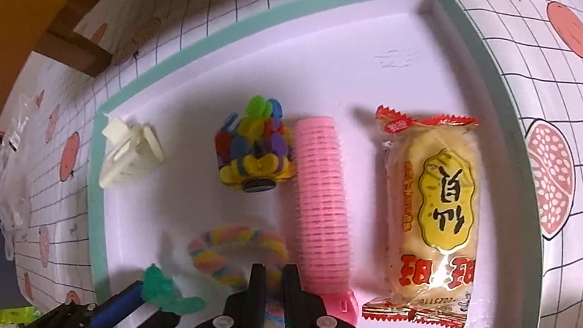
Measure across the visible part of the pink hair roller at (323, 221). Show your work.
True size ≈ 2.2 cm
Opposite edges: (299, 225), (347, 219)
Size in the image = √((347 − 299)² + (225 − 219)²) = 48 px
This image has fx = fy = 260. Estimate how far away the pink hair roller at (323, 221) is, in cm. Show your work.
Depth = focal length × true size ÷ size in the image = 260 × 2.2 ÷ 48 = 11.9 cm
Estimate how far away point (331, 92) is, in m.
0.140
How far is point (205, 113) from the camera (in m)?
0.175
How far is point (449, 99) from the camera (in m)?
0.113
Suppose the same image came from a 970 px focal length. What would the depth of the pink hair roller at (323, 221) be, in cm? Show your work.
Depth = focal length × true size ÷ size in the image = 970 × 2.2 ÷ 48 = 44.5 cm
